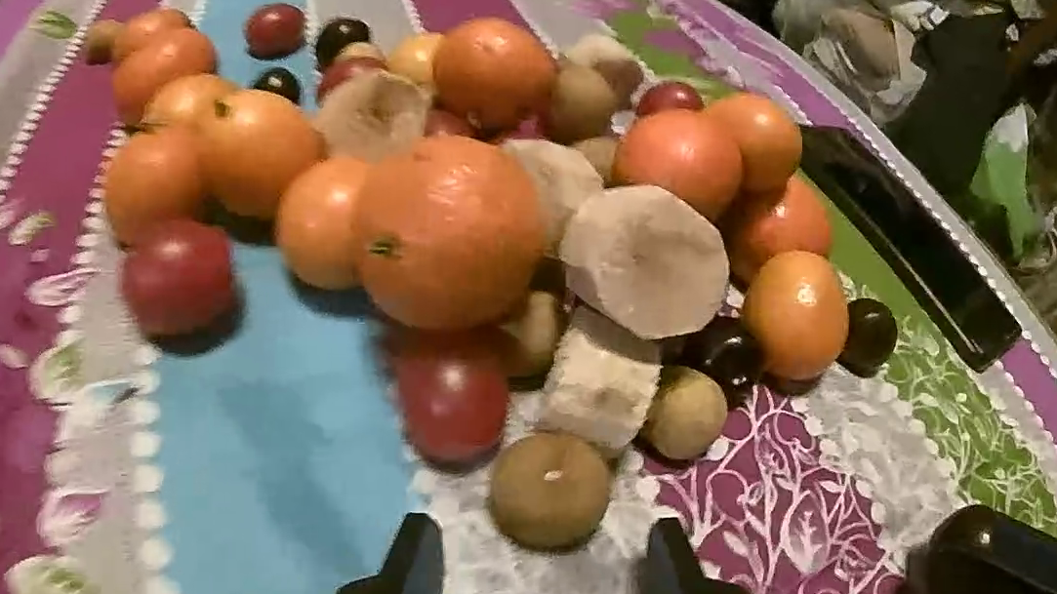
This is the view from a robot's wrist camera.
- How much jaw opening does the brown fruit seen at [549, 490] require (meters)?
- 0.025 meters
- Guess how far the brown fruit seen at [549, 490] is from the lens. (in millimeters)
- 120 millimeters
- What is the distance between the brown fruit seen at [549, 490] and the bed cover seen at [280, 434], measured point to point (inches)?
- 2.5 inches
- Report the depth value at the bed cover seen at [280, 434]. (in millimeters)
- 127 millimeters
